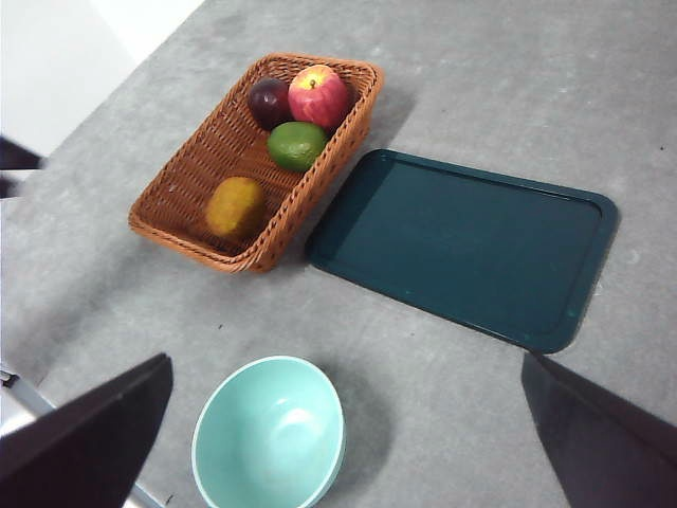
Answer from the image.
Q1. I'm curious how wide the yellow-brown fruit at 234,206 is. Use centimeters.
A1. roughly 5.7 centimeters

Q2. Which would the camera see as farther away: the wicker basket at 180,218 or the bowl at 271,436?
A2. the wicker basket

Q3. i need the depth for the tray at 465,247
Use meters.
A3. roughly 0.447 meters

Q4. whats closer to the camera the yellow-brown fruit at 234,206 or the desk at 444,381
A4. the desk

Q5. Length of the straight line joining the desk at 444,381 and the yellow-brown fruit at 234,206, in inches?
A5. roughly 10.7 inches

